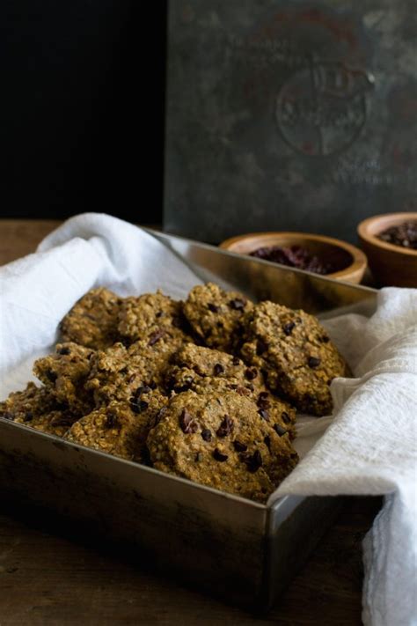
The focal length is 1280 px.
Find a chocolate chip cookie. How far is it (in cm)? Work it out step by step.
Pixel: (221, 444)
Endpoints: (157, 423), (291, 468)
Size in pixels = sqrt((291 - 157)**2 + (468 - 423)**2) = 141 px
True size ~ 7.5 cm
Depth = focal length * true size / size in pixels = 1280 * 7.5 / 141 = 68.1 cm
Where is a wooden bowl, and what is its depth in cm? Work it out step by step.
Pixel: (313, 245)
Endpoints: (223, 241), (366, 262)
Size in pixels = sqrt((366 - 223)**2 + (262 - 241)**2) = 145 px
True size ~ 10.9 cm
Depth = focal length * true size / size in pixels = 1280 * 10.9 / 145 = 96.2 cm
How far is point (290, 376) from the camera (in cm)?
76.0
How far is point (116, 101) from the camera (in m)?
1.126
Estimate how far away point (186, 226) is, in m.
1.098
